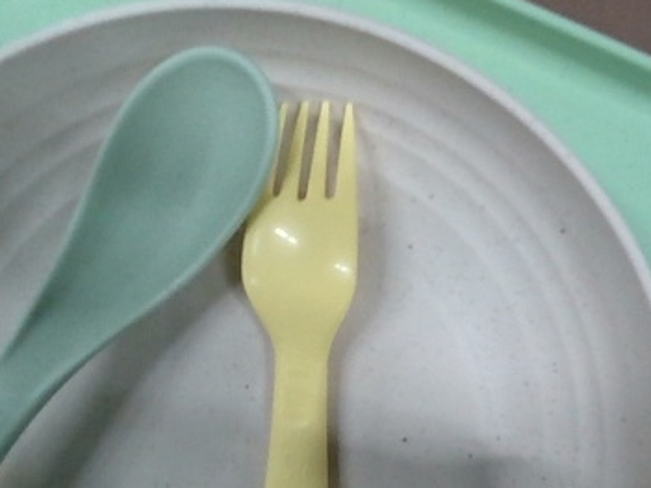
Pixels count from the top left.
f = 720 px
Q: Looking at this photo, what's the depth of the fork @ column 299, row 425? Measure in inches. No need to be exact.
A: 6 in.
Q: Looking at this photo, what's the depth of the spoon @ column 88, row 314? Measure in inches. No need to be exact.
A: 6 in.
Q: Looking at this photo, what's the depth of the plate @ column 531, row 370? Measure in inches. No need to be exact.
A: 7 in.
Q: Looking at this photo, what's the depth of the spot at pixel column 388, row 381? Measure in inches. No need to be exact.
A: 7 in.
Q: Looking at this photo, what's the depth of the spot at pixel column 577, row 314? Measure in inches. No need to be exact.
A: 6 in.
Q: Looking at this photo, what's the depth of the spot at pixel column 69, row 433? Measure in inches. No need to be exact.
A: 7 in.
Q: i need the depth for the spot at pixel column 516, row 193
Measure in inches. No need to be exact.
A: 6 in.
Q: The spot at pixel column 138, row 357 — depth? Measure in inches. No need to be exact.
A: 7 in.
